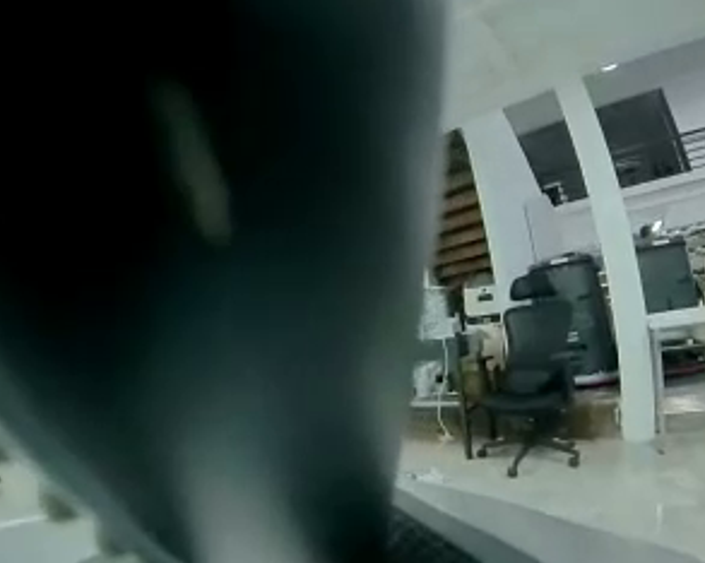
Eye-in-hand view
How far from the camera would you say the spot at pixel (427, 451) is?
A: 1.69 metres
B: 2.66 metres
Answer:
B: 2.66 metres
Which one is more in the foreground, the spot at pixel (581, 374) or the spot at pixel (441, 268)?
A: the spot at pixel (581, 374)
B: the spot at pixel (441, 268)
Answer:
A: the spot at pixel (581, 374)
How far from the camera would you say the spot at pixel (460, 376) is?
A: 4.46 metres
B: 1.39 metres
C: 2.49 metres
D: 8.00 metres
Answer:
C: 2.49 metres
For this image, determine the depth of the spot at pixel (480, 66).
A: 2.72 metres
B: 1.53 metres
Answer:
A: 2.72 metres
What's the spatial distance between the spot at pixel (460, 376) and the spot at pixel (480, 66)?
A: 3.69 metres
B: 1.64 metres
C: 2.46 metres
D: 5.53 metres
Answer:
C: 2.46 metres
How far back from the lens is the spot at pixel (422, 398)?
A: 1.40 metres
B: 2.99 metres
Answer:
B: 2.99 metres
